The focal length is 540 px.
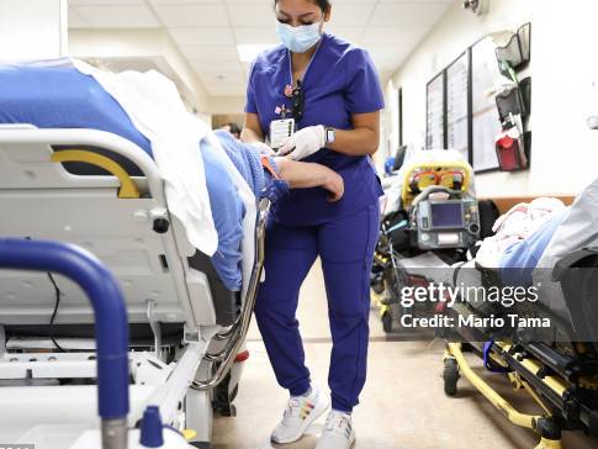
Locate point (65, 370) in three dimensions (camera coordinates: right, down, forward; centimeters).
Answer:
(-45, 28, 106)

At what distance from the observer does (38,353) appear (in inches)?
45.6

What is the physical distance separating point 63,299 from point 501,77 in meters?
3.39

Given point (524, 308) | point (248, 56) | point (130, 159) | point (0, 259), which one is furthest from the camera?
point (248, 56)

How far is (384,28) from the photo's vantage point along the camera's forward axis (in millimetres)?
5816

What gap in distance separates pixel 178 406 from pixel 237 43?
20.1 ft

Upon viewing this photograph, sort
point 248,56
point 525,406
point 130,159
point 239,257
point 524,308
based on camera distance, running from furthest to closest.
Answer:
point 248,56
point 525,406
point 524,308
point 239,257
point 130,159

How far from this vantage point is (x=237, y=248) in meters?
1.08

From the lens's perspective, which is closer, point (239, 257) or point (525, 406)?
point (239, 257)

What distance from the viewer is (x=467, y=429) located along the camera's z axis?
1.85 m

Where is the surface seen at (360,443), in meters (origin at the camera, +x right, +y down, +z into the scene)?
(0.20, 0.72, 1.77)

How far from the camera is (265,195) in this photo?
1.31 metres

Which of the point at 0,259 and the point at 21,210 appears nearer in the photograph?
the point at 0,259

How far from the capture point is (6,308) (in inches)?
44.6

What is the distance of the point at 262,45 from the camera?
6.57 m

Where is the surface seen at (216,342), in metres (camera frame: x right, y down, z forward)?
(-0.21, 0.30, 1.36)

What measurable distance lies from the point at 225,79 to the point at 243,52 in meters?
1.80

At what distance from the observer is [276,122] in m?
1.66

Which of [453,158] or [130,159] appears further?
[453,158]

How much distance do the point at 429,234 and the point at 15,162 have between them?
250 cm

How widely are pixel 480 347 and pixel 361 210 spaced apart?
0.82 m

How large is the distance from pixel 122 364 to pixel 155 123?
48cm

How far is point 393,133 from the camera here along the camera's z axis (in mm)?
7847
